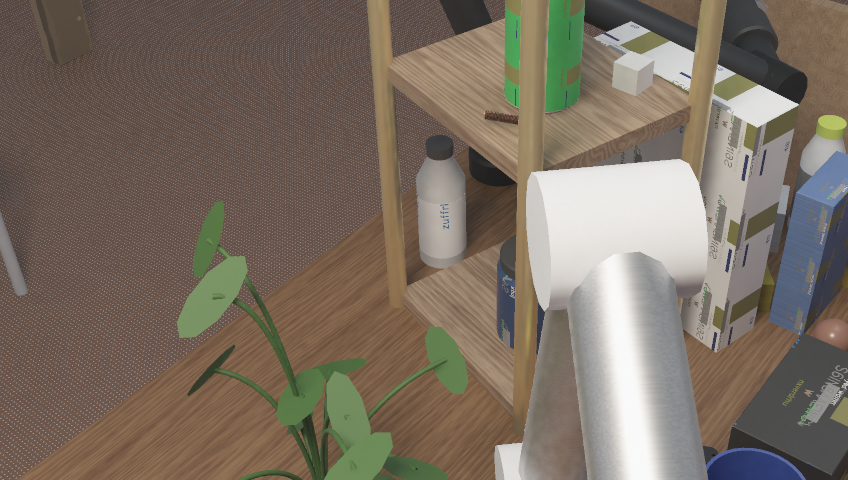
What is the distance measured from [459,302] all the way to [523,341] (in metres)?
0.214

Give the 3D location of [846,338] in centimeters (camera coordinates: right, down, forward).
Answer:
(42.4, 9.9, 111.2)

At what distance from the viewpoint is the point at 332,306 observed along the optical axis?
1226mm

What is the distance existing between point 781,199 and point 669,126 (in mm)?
358

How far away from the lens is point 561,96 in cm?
94.4

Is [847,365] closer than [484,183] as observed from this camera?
Yes

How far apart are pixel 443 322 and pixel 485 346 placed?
57 mm

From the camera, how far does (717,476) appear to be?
0.934 metres

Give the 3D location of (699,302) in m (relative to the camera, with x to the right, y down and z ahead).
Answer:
(0.283, 0.064, 1.136)

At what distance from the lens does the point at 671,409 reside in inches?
18.18

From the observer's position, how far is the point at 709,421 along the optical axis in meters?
1.076

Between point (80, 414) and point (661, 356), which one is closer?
point (661, 356)

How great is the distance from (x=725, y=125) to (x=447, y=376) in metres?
0.363

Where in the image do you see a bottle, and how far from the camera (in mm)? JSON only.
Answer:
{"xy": [441, 205], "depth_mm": 1212}

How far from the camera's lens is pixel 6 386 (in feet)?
7.614

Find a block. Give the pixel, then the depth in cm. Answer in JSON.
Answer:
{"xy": [633, 73], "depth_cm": 96.3}

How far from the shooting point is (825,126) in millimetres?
1206

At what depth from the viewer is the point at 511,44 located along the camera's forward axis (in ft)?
3.042

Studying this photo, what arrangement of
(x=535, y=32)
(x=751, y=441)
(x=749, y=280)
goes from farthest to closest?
(x=749, y=280), (x=751, y=441), (x=535, y=32)
